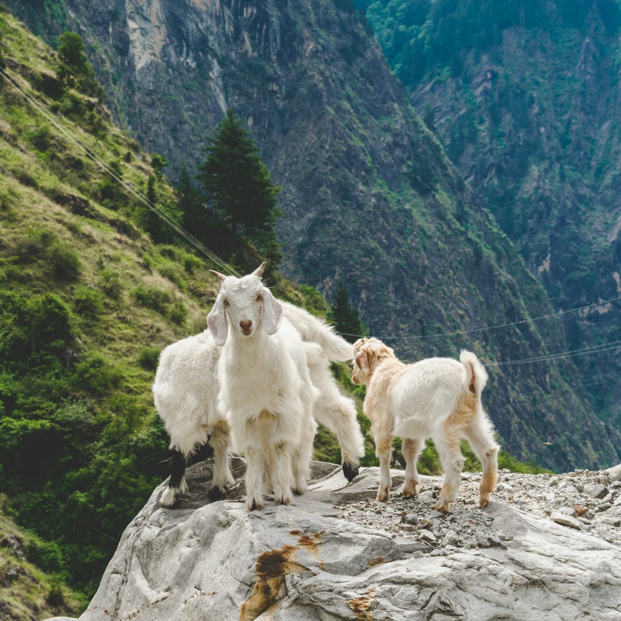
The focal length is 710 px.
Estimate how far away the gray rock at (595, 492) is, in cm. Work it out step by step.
Edge pixels: (582, 489), (608, 491)
True size ≈ 33.3 cm
Size in the image = √((608 - 582)² + (491 - 489)²) = 26 px
Distance = focal length · true size / size in the image = 710 · 33.3 / 26 = 909.3 cm
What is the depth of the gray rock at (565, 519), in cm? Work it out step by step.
Edge pixels: (550, 515), (580, 525)
True size ≈ 35.7 cm
Size in the image = √((580 - 550)² + (525 - 515)²) = 32 px
Distance = focal length · true size / size in the image = 710 · 35.7 / 32 = 792.1 cm
